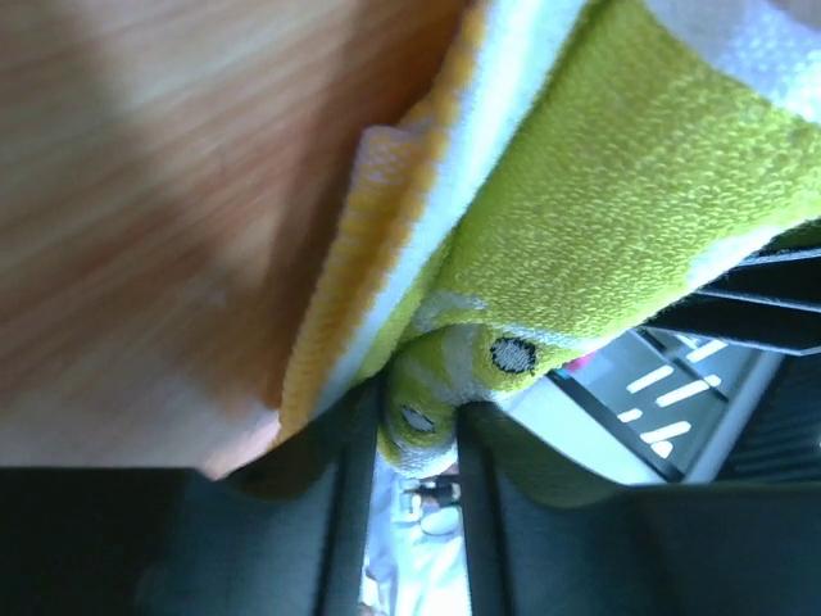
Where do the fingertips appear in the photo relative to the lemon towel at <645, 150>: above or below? The fingertips appear below the lemon towel at <645, 150> in the photo.
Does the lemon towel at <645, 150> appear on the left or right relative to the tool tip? I'd say right.
